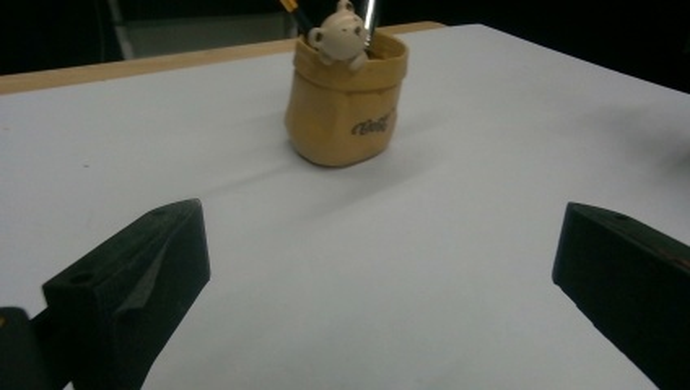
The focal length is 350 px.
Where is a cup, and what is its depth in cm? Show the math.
Pixel: (340, 116)
Endpoints: (292, 89), (395, 105)
Apparent span = √((395 - 292)² + (105 - 89)²) = 104 px
True span ≈ 7.2 cm
Distance = focal length · true span / apparent span = 350 · 7.2 / 104 = 24.2 cm
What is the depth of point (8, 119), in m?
0.265
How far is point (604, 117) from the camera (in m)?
0.370
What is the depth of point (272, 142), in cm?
27.5
